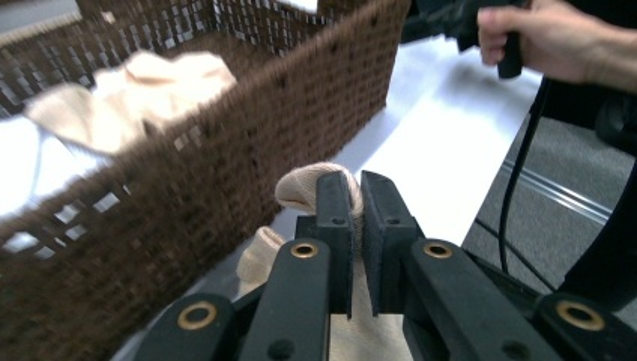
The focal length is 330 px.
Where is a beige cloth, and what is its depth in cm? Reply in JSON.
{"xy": [158, 87], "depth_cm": 30.8}
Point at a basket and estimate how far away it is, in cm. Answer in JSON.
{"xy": [131, 233], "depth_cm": 14.7}
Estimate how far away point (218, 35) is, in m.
0.412
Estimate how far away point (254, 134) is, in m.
0.185
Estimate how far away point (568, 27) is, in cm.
28.7
